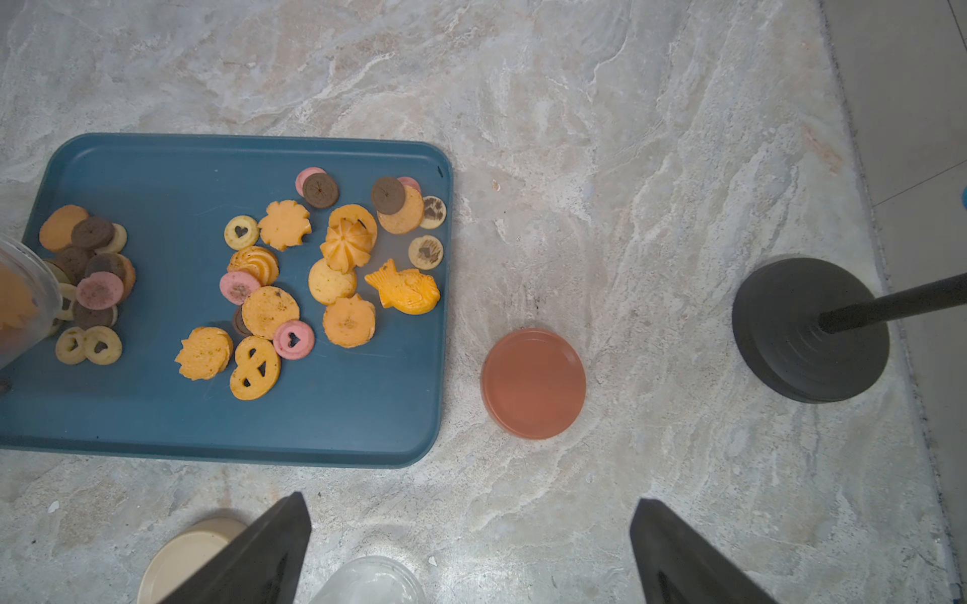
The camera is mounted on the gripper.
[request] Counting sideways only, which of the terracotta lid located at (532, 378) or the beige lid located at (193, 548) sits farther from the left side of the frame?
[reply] the terracotta lid
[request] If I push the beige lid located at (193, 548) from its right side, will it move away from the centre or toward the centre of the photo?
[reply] away from the centre
